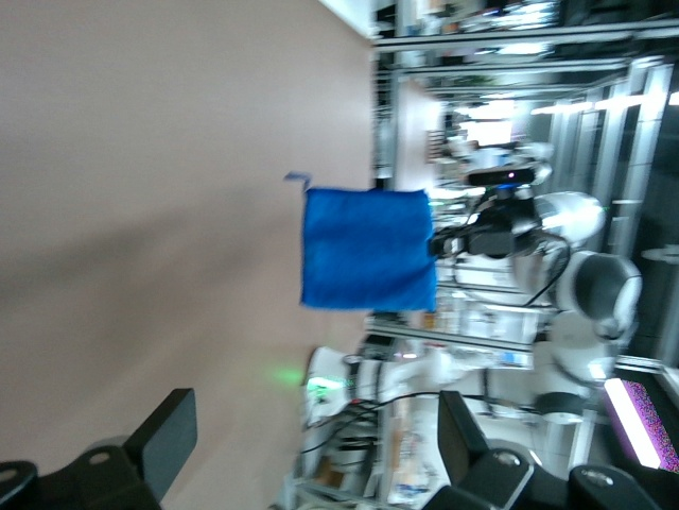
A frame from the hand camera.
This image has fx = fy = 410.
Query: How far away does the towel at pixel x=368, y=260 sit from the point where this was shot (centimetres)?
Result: 51.7 cm
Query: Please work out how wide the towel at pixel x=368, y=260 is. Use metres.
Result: 0.157 m
